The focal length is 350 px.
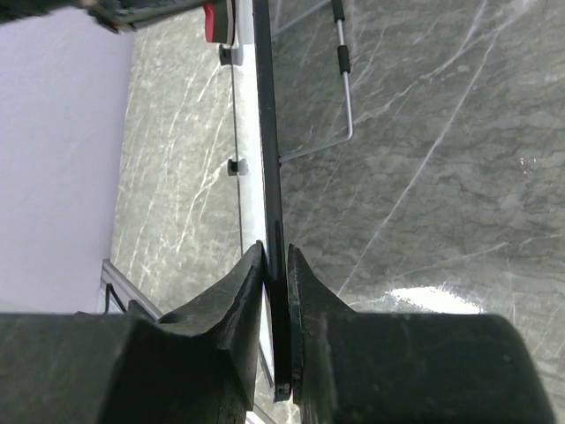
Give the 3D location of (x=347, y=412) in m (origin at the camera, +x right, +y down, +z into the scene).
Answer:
(0.005, 0.017, 0.029)

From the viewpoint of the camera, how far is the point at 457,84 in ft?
0.874

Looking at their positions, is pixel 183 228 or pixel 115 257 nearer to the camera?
pixel 183 228

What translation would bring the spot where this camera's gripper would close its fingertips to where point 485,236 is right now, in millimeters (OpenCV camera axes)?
(147, 0, 100)

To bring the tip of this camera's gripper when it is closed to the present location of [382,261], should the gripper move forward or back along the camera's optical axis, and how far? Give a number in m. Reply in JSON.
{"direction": "forward", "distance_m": 0.157}

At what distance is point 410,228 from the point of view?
29.0 cm

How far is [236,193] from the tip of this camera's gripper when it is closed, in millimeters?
321

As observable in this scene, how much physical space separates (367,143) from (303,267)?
0.763ft

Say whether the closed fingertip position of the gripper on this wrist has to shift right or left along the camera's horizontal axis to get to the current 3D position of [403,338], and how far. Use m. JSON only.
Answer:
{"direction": "right", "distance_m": 0.016}

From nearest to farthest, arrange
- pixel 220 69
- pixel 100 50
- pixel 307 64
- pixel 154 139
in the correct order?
pixel 307 64 → pixel 220 69 → pixel 154 139 → pixel 100 50

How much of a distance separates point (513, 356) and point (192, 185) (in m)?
0.539

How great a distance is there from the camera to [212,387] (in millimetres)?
63

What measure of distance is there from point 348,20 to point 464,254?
0.811ft

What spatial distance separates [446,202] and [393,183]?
0.049 meters

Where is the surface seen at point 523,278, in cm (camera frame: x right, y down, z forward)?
(15.8, 4.6, 23.2)

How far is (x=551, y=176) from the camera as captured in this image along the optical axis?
8.78 inches

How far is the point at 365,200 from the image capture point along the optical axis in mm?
321

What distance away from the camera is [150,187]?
652 millimetres

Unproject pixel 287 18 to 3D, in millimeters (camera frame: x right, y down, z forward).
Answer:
(-3, -223, 402)

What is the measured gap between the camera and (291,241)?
38.5 centimetres

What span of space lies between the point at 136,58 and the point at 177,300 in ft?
1.681

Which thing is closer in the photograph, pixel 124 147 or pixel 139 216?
pixel 139 216

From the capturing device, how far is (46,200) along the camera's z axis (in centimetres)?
71.1

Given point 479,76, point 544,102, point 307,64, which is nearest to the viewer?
point 544,102

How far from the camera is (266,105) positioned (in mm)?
127

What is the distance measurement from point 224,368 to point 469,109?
10.49 inches

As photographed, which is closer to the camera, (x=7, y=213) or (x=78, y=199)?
(x=7, y=213)
